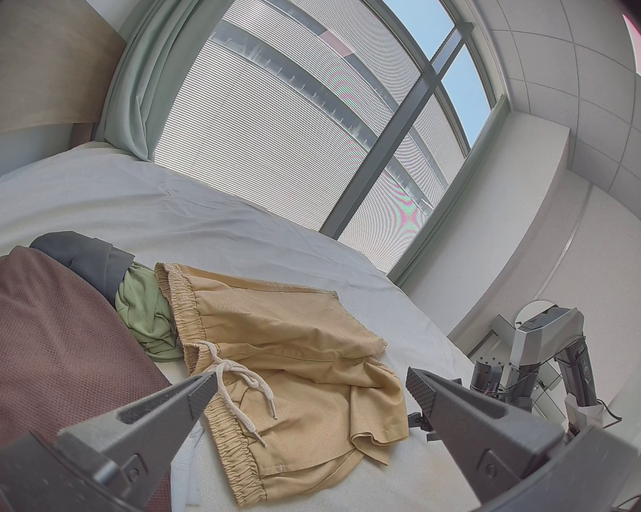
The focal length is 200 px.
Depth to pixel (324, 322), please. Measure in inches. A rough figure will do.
18

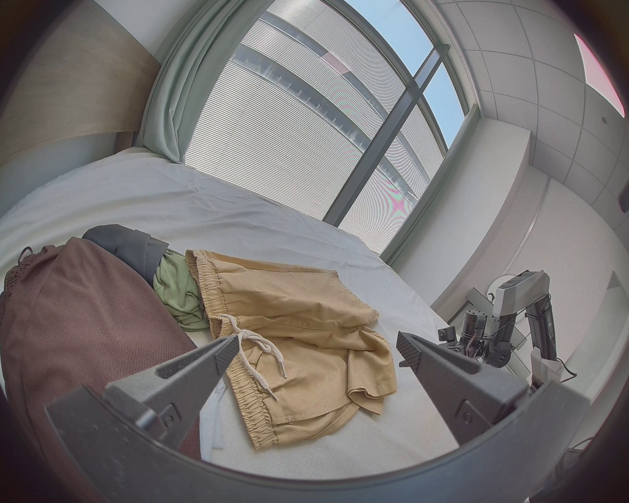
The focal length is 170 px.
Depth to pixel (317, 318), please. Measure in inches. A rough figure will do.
12

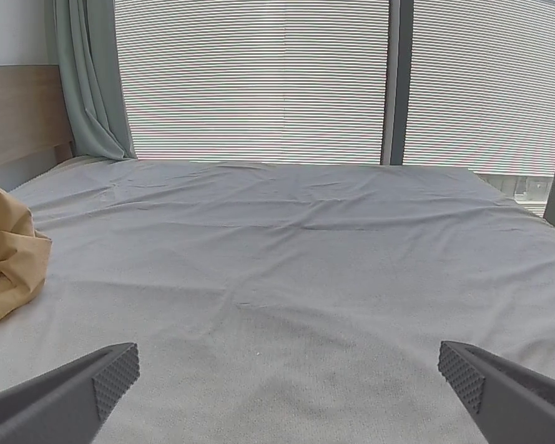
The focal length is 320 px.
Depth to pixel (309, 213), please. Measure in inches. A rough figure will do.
36

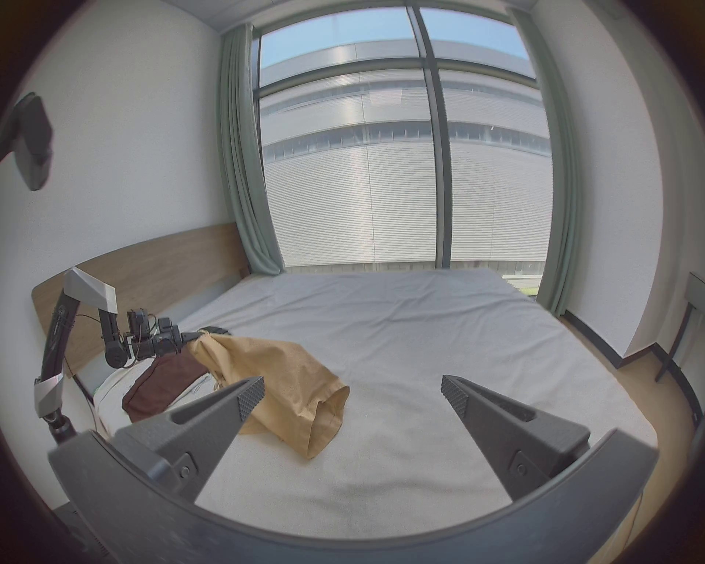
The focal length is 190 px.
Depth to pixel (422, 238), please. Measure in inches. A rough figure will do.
56

